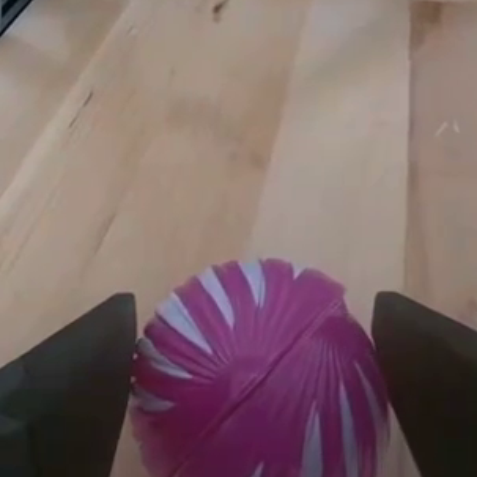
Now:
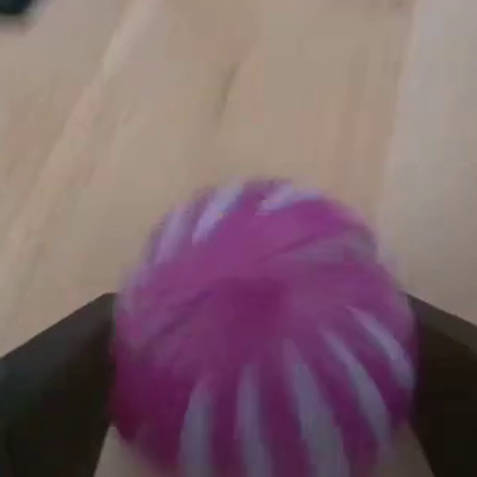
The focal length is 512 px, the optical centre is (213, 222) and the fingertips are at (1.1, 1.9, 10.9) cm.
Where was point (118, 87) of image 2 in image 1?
[15, 217]
